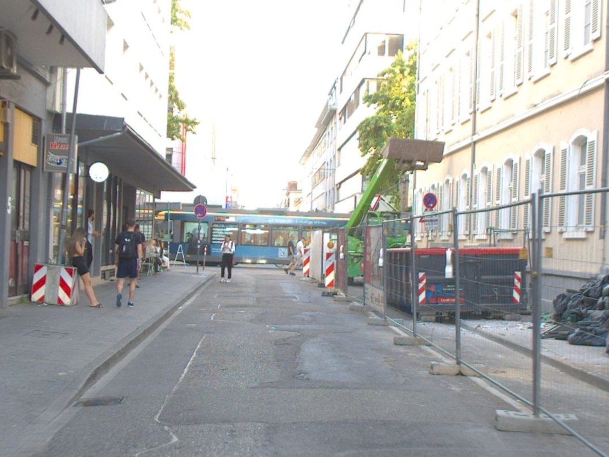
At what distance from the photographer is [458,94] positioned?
33.4 meters

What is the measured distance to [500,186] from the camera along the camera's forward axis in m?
27.1

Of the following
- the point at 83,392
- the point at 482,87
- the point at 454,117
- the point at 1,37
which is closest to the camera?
the point at 83,392

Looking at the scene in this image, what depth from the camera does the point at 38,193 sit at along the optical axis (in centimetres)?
1906

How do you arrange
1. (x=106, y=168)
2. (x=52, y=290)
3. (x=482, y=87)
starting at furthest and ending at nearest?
1. (x=482, y=87)
2. (x=106, y=168)
3. (x=52, y=290)

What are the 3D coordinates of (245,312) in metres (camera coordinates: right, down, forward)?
(-1.27, 1.73, 19.87)

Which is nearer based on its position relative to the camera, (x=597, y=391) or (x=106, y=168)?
(x=597, y=391)

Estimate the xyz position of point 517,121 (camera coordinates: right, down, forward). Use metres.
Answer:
(5.92, -2.82, 25.83)

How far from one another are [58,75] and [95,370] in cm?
1034

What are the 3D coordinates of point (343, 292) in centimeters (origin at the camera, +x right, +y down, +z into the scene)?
(123, 192, 2904)

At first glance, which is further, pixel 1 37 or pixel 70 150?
pixel 70 150

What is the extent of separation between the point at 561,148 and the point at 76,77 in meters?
11.5

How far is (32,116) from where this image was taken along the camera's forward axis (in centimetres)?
1852

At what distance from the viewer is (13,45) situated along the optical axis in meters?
14.9

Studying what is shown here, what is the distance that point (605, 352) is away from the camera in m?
14.1

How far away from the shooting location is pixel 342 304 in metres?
23.7

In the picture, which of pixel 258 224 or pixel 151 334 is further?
pixel 258 224

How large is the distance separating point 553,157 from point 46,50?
1236 centimetres

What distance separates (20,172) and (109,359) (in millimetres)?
7629

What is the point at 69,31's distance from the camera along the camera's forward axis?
14.3 metres

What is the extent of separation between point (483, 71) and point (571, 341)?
15.8m

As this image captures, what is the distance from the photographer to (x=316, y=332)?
53.1 ft

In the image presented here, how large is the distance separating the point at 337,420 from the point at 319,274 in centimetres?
2562
